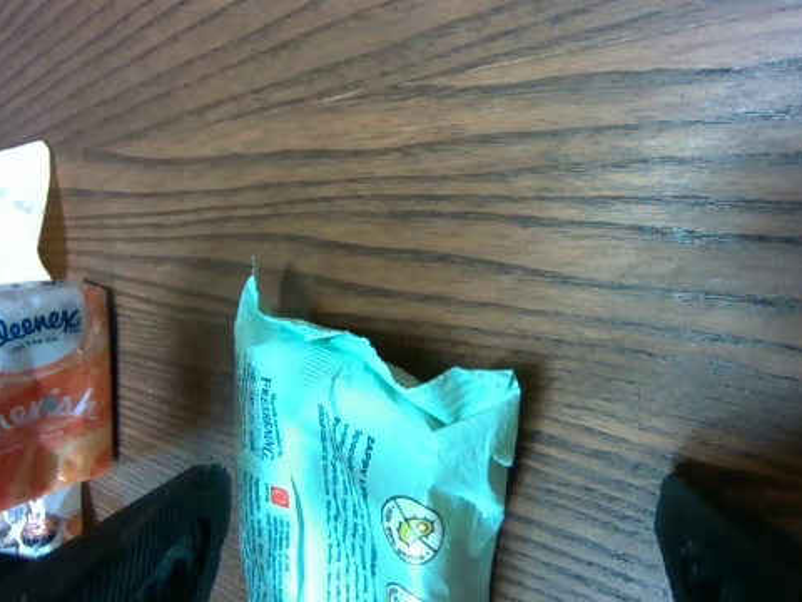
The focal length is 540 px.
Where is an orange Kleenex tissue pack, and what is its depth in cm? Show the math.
Pixel: (14, 387)
Edges: (14, 285), (14, 505)
Apparent span = 505 − 285 = 220 px
Actual span ≈ 7.7 cm
Distance from the camera = focal length × actual span / apparent span = 540 × 7.7 / 220 = 18.9 cm
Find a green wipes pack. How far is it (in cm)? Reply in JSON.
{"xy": [378, 450], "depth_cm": 10.6}
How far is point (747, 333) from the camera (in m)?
0.087
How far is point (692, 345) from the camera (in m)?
0.092
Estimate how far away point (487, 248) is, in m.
0.111
